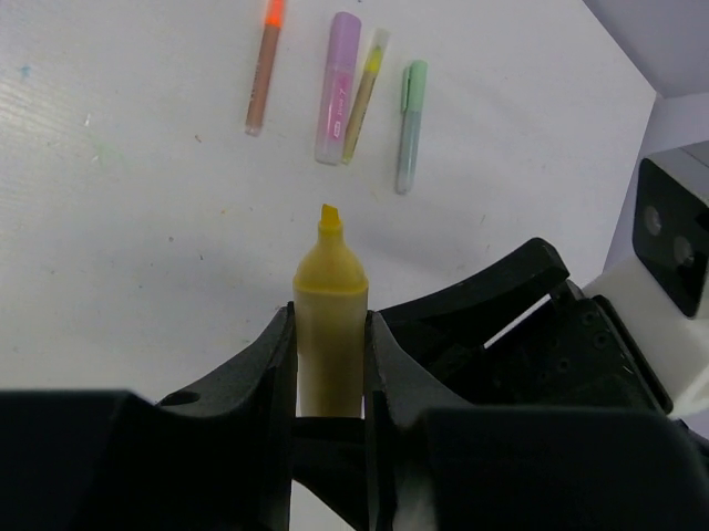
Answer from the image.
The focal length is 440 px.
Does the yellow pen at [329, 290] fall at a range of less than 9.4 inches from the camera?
yes
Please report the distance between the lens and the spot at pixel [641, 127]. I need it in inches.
approx. 25.4 inches
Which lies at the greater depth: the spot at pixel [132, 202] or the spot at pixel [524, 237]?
the spot at pixel [524, 237]
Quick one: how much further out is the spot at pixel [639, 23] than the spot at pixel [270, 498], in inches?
approx. 18.0 inches
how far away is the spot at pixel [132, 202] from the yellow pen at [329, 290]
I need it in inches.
approx. 9.0 inches
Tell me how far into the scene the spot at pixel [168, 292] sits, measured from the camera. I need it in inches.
approx. 12.7 inches
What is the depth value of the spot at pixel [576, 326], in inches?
approx. 5.9 inches
